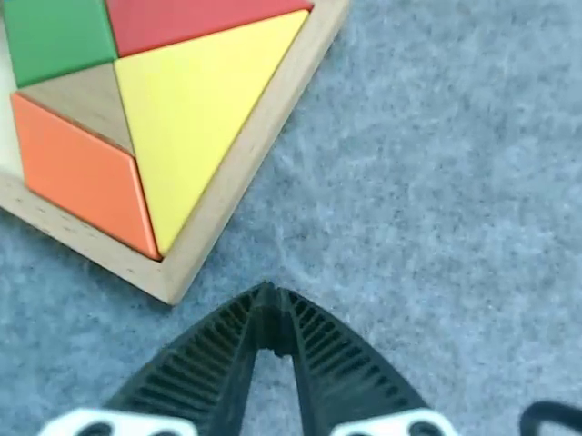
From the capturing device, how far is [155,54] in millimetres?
138

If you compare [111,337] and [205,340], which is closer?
[205,340]

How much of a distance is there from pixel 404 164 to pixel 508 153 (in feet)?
0.119

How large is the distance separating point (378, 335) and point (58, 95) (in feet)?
0.431

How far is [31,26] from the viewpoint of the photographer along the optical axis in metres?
0.139

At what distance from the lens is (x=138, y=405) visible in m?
0.079

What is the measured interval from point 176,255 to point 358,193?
6.3cm

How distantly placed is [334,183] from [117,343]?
0.089 m

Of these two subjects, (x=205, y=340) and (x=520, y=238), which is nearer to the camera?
(x=205, y=340)

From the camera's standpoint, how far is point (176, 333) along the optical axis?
0.439 feet

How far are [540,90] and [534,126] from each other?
0.014 metres

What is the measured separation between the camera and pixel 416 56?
0.147 metres

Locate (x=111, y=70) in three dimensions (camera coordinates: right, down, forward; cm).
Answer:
(-6.3, -4.9, 13.7)

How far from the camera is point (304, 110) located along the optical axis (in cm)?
14.5

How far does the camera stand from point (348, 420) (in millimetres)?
77

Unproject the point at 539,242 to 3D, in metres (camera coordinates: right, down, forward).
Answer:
(0.079, 0.008, 0.138)

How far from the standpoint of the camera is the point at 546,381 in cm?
13.1

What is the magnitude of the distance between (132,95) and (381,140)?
0.278 ft

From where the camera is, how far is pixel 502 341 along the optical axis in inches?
5.25

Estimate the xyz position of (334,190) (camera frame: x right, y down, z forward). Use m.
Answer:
(0.011, -0.010, 0.141)
